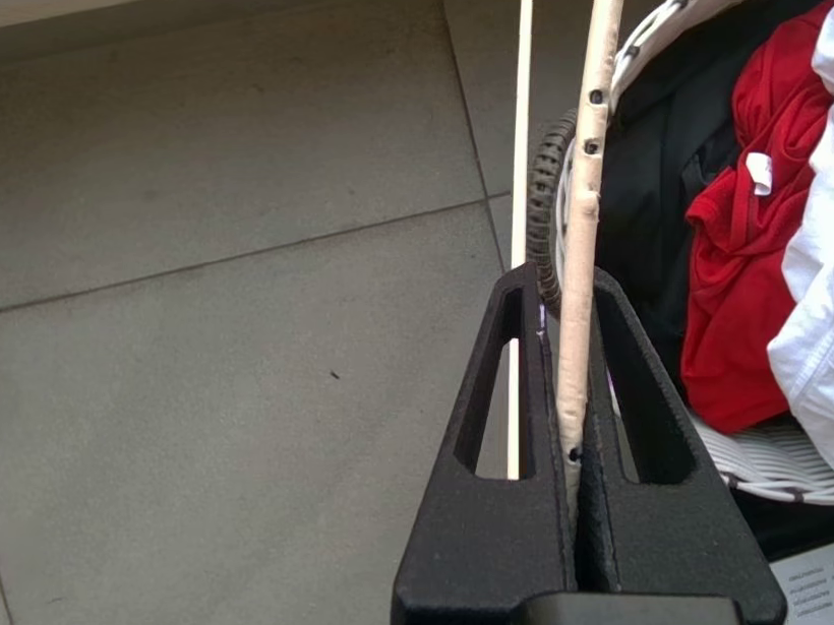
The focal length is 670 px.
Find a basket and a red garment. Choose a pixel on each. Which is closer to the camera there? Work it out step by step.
Basket: pixel (767, 458), depth: about 44.4 cm
Red garment: pixel (745, 223), depth: about 39.3 cm
Comparison: 39.3 < 44.4
Closer to the camera: red garment
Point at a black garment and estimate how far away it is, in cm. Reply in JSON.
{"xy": [672, 146], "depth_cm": 41.6}
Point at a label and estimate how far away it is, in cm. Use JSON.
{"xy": [831, 578], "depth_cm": 50.6}
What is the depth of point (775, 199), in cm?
39.1
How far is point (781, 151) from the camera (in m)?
0.391
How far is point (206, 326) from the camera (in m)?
0.692
